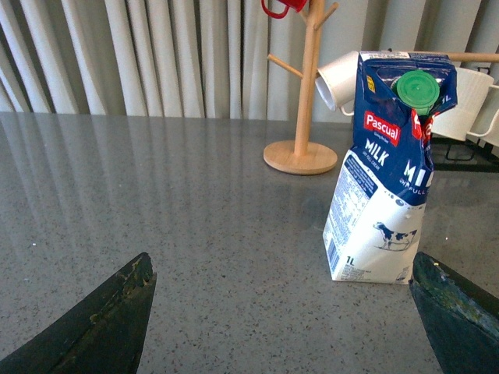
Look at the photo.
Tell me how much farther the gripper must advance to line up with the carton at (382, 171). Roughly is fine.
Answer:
14 cm
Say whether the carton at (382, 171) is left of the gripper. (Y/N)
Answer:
N
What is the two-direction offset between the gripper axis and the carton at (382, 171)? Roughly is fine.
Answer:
right by 10 cm, down by 4 cm
